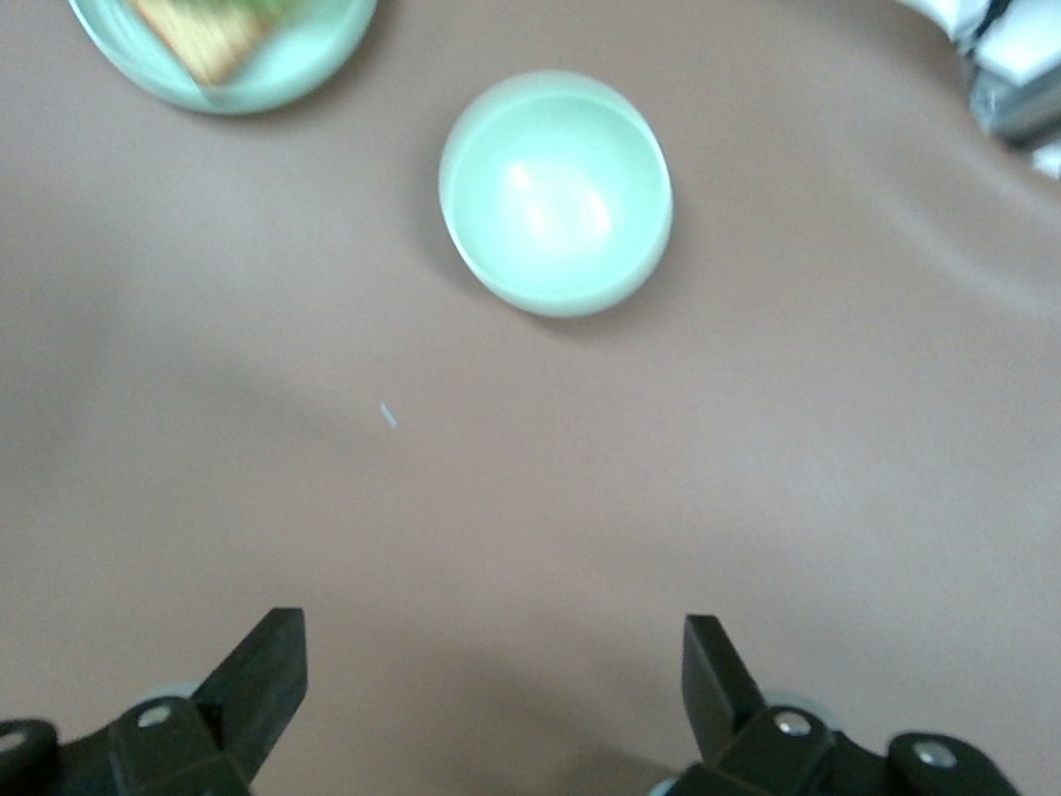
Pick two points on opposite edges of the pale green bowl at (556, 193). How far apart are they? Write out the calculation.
Physical size ≈ 13.7 cm
Opposite edges: (454, 245), (659, 142)
Size in pixels = √((659 − 454)² + (245 − 142)²) = 229 px
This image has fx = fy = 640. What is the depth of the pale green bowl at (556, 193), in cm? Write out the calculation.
Distance from the camera = focal length × physical size ÷ size in pixels = 640 × 13.7 ÷ 229 = 38.3 cm
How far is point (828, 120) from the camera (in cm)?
43.8
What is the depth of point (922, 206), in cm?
44.1
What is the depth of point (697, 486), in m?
0.442
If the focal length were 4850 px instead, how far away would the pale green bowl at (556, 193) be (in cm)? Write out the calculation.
Distance from the camera = focal length × physical size ÷ size in pixels = 4850 × 13.7 ÷ 229 = 290.2 cm
